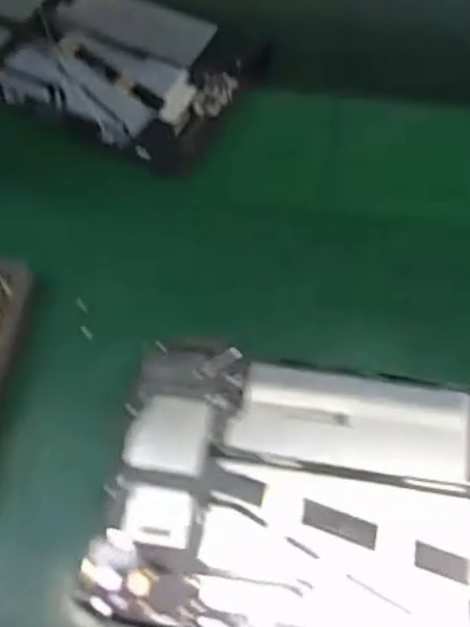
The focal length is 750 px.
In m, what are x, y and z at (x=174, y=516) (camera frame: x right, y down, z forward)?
(-0.031, 0.108, 0.419)

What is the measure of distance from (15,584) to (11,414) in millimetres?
97

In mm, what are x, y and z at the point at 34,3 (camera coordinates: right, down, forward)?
(-166, -259, 628)

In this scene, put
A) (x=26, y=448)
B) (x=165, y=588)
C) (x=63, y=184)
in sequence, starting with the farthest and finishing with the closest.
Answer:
(x=63, y=184) > (x=26, y=448) > (x=165, y=588)

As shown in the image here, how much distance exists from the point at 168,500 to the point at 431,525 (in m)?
0.143

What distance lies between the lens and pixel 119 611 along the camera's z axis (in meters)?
0.397

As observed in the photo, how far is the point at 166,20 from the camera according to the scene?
0.598 meters

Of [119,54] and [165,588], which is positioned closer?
[165,588]

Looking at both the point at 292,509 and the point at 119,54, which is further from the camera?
the point at 119,54

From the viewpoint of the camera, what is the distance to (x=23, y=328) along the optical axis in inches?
19.32

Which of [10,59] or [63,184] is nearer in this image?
[63,184]

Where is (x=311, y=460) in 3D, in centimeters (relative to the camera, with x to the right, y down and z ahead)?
(4.3, 8.1, 42.6)

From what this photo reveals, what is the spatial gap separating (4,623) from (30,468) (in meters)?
0.084

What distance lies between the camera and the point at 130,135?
56.4 centimetres

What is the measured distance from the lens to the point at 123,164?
22.27 inches

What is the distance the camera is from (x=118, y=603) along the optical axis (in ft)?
1.308

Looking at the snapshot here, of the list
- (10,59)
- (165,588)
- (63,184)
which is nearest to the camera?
(165,588)

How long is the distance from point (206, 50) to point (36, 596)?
40.4 centimetres

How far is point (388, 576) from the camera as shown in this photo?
39.3 cm

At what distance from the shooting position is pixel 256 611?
15.40 inches

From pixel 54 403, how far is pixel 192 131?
22.4 cm

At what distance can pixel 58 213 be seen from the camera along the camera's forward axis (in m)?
0.549

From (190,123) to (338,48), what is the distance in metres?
0.135
